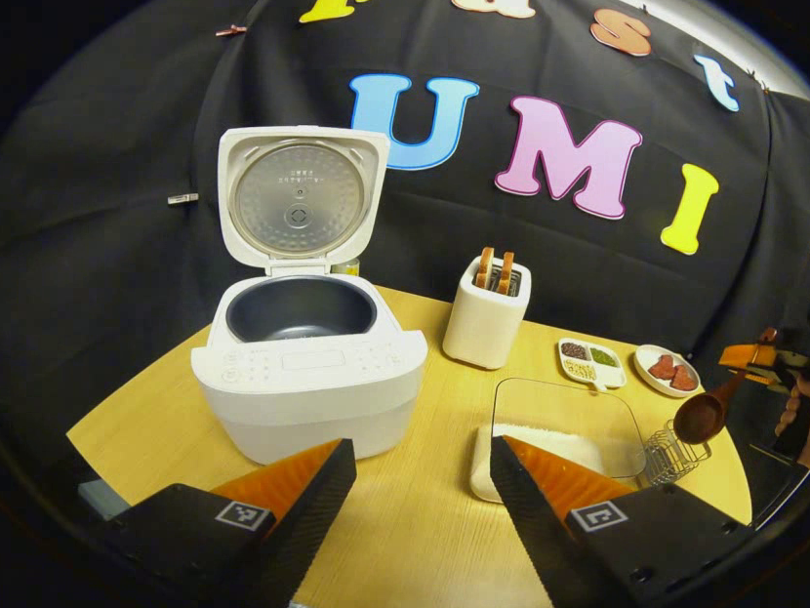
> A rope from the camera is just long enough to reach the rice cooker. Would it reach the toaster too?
No
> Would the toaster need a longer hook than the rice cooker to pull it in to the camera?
Yes
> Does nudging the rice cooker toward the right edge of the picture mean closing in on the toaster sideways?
Yes
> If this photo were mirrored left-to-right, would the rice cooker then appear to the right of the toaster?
Yes
